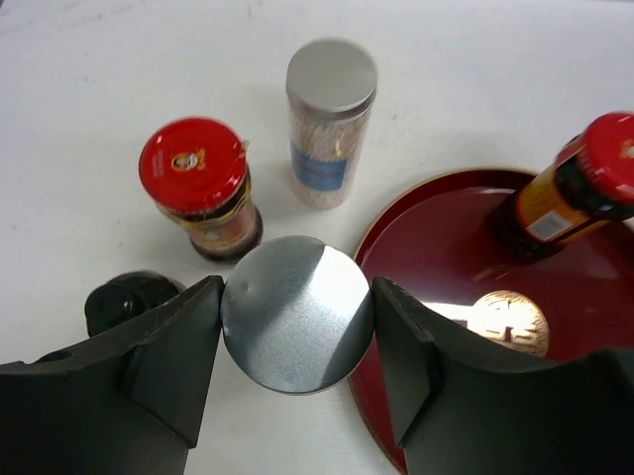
Relative to the camera, point (180, 23) sits at a depth of 45 centimetres.
Of point (341, 121) and point (420, 204), nearest the camera position is point (341, 121).
The depth of point (269, 183) is 38 centimetres.
